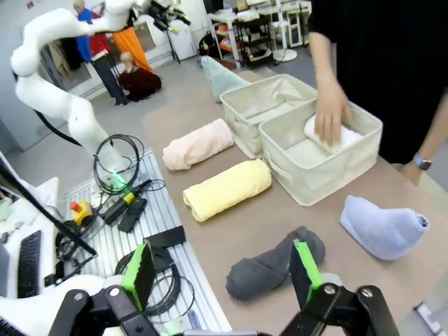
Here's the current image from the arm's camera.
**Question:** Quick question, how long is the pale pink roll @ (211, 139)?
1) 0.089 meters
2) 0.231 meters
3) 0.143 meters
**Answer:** 2) 0.231 meters

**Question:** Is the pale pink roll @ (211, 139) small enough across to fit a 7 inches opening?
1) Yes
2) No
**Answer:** 1) Yes

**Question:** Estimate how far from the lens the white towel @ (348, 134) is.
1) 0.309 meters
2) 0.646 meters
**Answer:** 2) 0.646 meters

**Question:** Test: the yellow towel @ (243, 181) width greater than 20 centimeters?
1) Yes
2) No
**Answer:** 2) No

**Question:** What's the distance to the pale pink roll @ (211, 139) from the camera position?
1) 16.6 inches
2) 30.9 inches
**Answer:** 2) 30.9 inches

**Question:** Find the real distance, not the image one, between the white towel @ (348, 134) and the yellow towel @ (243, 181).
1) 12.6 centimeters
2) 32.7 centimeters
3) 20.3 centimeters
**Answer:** 2) 32.7 centimeters

